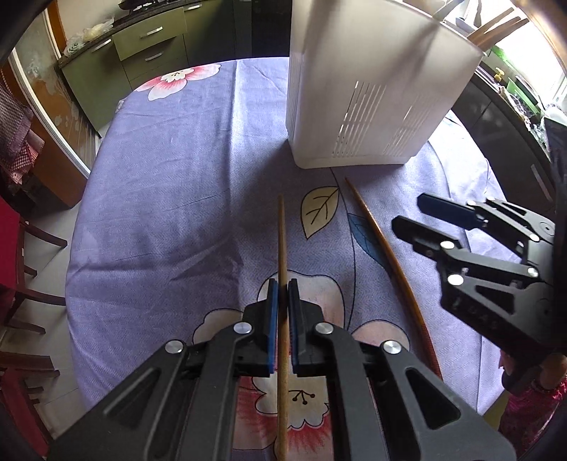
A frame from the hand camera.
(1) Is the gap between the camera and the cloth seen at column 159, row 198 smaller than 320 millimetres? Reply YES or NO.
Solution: YES
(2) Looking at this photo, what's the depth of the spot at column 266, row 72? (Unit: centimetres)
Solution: about 26.2 centimetres
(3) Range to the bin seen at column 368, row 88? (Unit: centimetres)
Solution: about 10.9 centimetres
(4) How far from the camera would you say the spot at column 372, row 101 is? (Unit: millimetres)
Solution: about 120 millimetres
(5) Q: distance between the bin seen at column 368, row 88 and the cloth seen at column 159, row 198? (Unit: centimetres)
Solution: about 18.8 centimetres
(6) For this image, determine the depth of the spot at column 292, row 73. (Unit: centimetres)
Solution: about 12.7 centimetres
